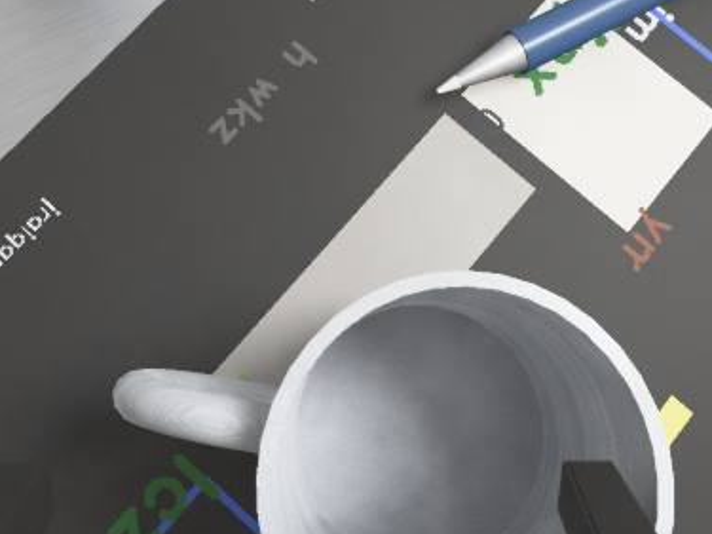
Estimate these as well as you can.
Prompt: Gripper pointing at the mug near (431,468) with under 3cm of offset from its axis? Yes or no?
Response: no

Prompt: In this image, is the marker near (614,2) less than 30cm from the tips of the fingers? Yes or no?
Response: yes

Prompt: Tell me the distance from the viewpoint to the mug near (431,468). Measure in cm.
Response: 19.4cm

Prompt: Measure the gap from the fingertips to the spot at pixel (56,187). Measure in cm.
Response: 12.6cm

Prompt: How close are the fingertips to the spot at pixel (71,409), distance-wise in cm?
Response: 9.6cm

